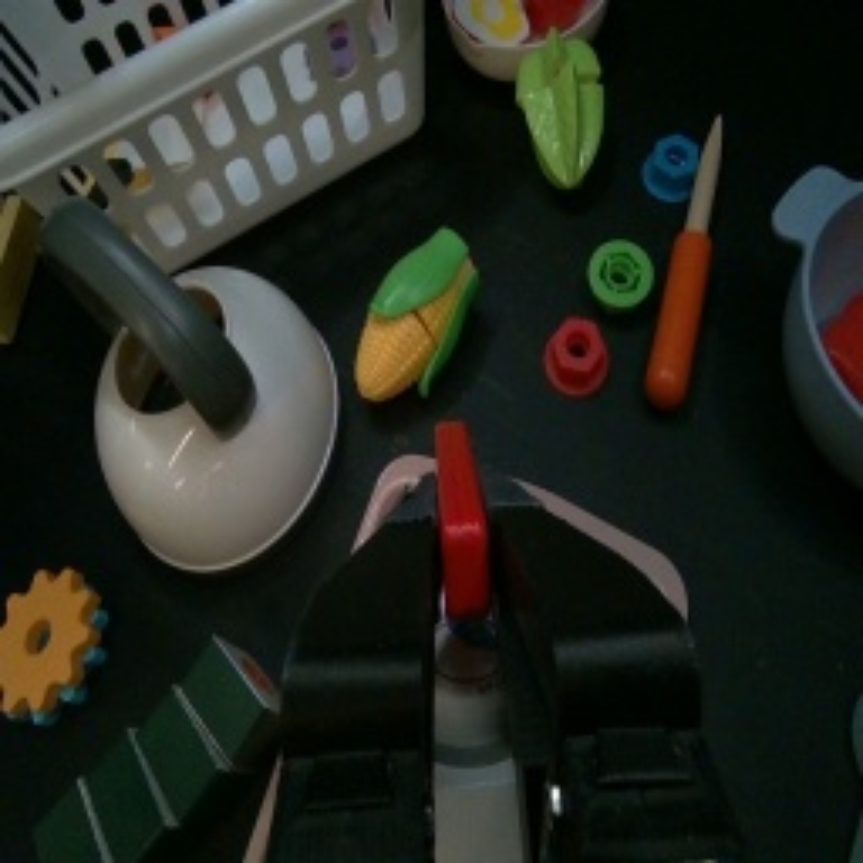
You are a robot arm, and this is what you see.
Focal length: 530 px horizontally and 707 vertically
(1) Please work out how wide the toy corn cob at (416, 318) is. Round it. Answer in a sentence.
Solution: To grasp the toy corn cob at (416, 318), the gripper must open about 0.04 metres.
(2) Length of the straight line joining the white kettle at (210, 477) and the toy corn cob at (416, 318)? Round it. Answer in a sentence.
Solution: In the real scene, the white kettle at (210, 477) and the toy corn cob at (416, 318) are separated by 0.11 metres, point to point.
